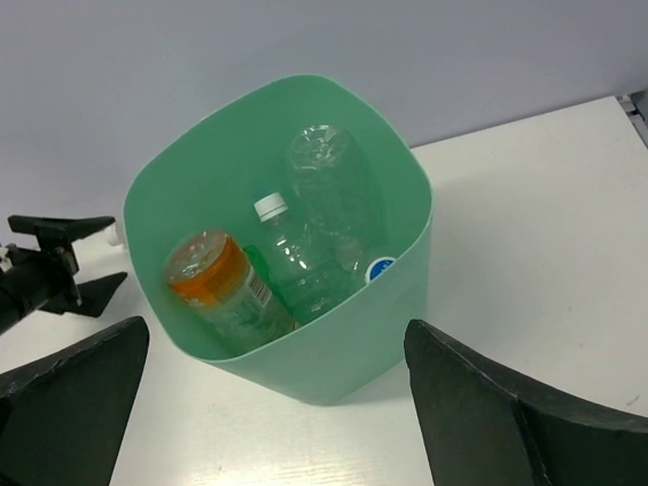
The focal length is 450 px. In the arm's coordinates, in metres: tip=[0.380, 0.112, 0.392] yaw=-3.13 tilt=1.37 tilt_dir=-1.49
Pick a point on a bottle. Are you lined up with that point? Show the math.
Bottle: pixel (210, 274)
Going straight down, the gripper lands at: (404, 453)
Gap right in the image ≈ -0.111 m
Gap up in the image ≈ 0.110 m
Image right, in the arm's axes = (cos(yaw), sin(yaw)) = (cos(-3.13), sin(-3.13)) = (-1.000, -0.012)
Image up, in the arm's axes = (-sin(yaw), cos(yaw)) = (0.012, -1.000)
Move = gap right × image right + gap up × image up = -0.111 × (-1.000, -0.012) + 0.110 × (0.012, -1.000) = (0.112, -0.109) m
Target = tip + move = (0.380, 0.112) + (0.112, -0.109) = (0.492, 0.003) m
Length of the move = √(0.112² + (-0.109)²) = 0.156 m
Lined up (within 0.02 m)? 0.156 ≥ 0.02, so no
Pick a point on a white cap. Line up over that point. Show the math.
White cap: pixel (272, 205)
Going straight down, the gripper lands at: (404, 453)
Gap right in the image ≈ -0.085 m
Gap up in the image ≈ 0.211 m
Image right, in the arm's axes = (cos(yaw), sin(yaw)) = (cos(-3.13), sin(-3.13)) = (-1.000, -0.012)
Image up, in the arm's axes = (-sin(yaw), cos(yaw)) = (0.012, -1.000)
Move = gap right × image right + gap up × image up = -0.085 × (-1.000, -0.012) + 0.211 × (0.012, -1.000) = (0.088, -0.210) m
Target = tip + move = (0.380, 0.112) + (0.088, -0.210) = (0.468, -0.098) m
Length of the move = √(0.088² + (-0.210)²) = 0.228 m
Lined up before the move (within 0.02 m)? 0.228 ≥ 0.02, so no
